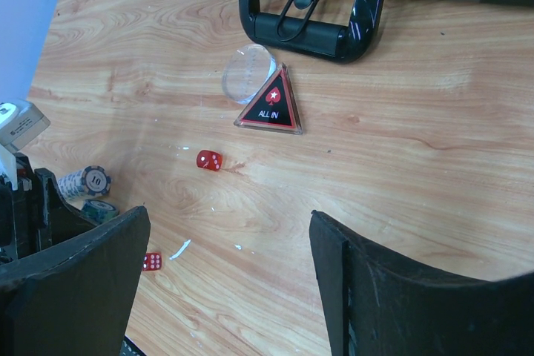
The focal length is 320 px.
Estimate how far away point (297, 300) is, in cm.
23.7
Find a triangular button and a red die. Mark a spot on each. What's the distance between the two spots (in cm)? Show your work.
Triangular button: pixel (268, 114), depth ≈ 27.8 cm
Red die: pixel (210, 159), depth ≈ 29.8 cm
Difference in the image plane ≈ 6.5 cm
Depth difference = 29.8 - 27.8 = 2.0 cm
Straight-line distance = √(difference in the image plane² + depth difference²) = √(6.5² + 2.0²) = 6.8 cm
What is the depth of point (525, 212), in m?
0.172
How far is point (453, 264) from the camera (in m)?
0.186
